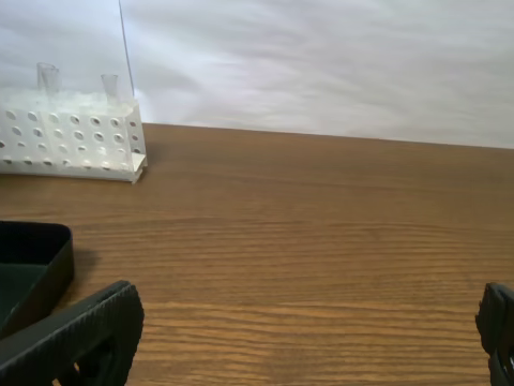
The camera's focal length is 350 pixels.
Relative to where the hand is now, is the rack @ (59,139) left or right?
left
Approach-axis distance from fingertips to the rack @ (59,139), please.
310mm
